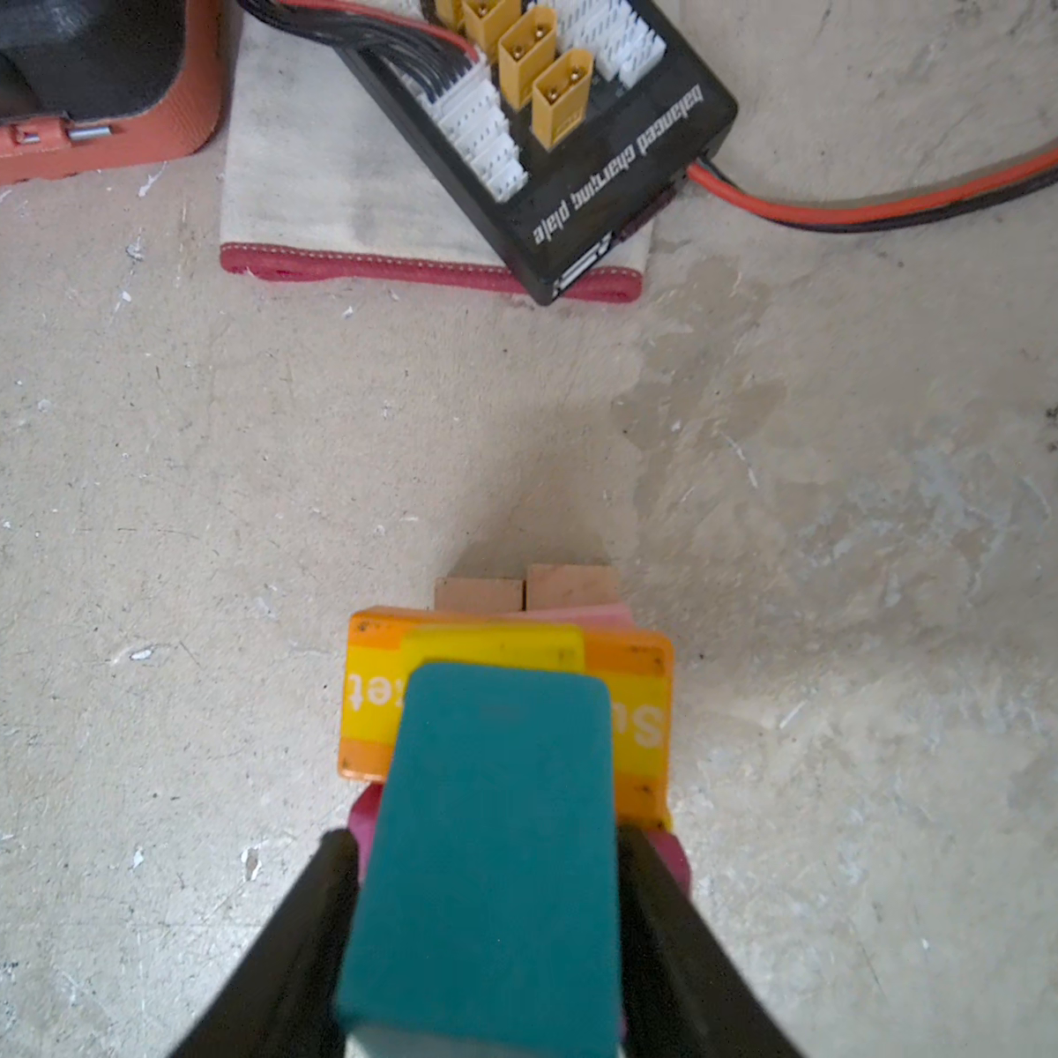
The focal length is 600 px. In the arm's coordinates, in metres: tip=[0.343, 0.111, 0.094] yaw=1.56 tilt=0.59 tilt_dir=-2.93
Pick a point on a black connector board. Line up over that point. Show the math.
Black connector board: pixel (613, 170)
Where the gripper would land: (471, 866)
Offset right in the picture ~ 0.029 m
Offset up in the picture ~ 0.143 m
Picture right, in the arm's axes = (cos(yaw), sin(yaw)) = (cos(1.56), sin(1.56)) = (0.011, 1.000)
Picture up, in the arm's axes = (-sin(yaw), cos(yaw)) = (-1.000, 0.011)
Move = offset right * picture right + offset up * picture up = 0.029 * (0.011, 1.000) + 0.143 * (-1.000, 0.011) = (-0.143, 0.031) m
Target = tip + move = (0.343, 0.111) + (-0.143, 0.031) = (0.200, 0.142) m
Length of the move = sqrt((-0.143)**2 + 0.031**2) = 0.146 m
Lined up already (within 0.02 m)? 0.146 >= 0.02, so no
